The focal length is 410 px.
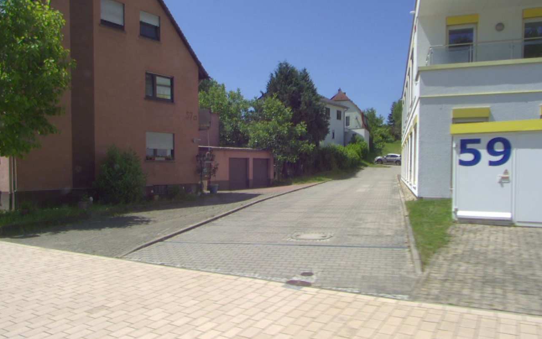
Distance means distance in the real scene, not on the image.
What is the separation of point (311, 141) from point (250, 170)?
8615mm

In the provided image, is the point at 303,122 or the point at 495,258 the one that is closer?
the point at 495,258

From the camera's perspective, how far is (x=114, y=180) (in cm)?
1619

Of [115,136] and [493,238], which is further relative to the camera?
[115,136]

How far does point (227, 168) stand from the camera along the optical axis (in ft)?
92.6

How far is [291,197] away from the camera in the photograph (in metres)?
17.3

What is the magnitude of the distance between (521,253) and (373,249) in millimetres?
2228

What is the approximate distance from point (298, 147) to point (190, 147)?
1225cm

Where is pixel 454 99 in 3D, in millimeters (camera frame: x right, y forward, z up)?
(6028, 13924, 2196)

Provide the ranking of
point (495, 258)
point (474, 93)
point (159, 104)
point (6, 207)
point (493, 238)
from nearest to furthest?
point (495, 258) → point (493, 238) → point (474, 93) → point (6, 207) → point (159, 104)

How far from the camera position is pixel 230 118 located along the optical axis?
132 ft

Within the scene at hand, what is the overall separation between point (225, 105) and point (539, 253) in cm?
3286

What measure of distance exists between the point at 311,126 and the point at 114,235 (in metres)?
28.5

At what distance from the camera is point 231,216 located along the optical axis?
12.1 m

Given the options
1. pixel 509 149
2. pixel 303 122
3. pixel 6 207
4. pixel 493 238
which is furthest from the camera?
pixel 303 122

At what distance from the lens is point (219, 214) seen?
12.3m

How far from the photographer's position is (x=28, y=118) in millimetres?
12467

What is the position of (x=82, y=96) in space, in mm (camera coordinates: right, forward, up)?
(-7714, 16649, 2866)

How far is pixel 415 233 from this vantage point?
8214 millimetres

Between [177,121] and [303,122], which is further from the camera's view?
[303,122]

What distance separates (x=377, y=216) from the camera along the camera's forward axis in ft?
37.5

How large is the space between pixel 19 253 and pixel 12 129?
5.63 m

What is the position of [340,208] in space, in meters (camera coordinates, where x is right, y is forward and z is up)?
(2.19, 13.25, -1.21)
